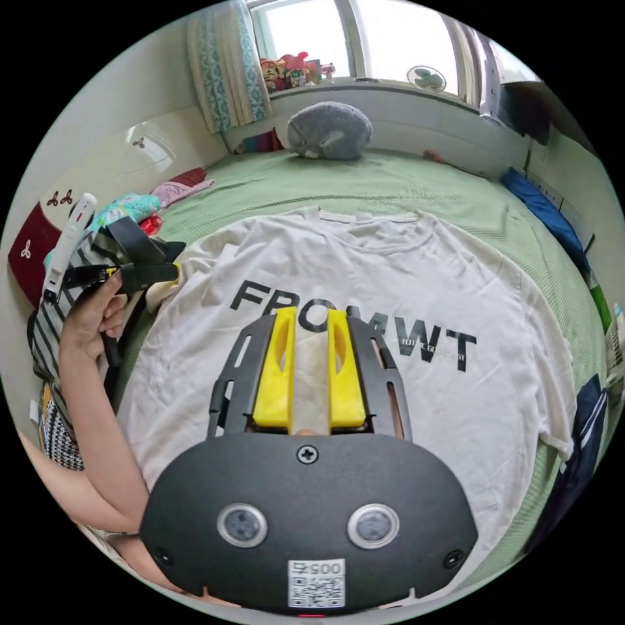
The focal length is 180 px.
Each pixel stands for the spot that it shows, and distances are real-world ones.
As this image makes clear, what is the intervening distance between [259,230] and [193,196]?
0.722m

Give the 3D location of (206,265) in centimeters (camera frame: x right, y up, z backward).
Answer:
(-18.7, 9.1, -28.6)

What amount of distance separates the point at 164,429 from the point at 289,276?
26.6 cm

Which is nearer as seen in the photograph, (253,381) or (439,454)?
(253,381)

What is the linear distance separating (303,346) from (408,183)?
0.621 m

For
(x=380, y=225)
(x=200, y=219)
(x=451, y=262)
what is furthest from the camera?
(x=200, y=219)

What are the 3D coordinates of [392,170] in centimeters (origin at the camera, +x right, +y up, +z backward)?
(32.3, 58.2, -54.3)

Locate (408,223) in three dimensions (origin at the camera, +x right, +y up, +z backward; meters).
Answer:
(0.170, 0.164, -0.270)

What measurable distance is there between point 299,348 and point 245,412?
13.1 centimetres

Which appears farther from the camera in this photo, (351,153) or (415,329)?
(351,153)

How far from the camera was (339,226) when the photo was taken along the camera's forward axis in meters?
0.287

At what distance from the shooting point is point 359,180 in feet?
1.610

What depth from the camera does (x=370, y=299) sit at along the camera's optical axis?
20.8cm

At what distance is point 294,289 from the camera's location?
0.762 feet

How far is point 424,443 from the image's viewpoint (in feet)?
0.389

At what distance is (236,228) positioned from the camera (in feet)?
0.984

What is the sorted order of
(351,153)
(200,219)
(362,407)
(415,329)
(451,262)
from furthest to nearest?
(351,153) → (200,219) → (451,262) → (415,329) → (362,407)

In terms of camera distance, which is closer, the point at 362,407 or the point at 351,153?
the point at 362,407

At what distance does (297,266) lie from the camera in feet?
0.813

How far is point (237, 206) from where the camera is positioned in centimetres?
44.9

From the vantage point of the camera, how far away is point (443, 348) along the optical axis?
16.1 centimetres

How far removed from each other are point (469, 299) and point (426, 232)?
14.2cm

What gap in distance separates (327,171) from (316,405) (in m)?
0.767
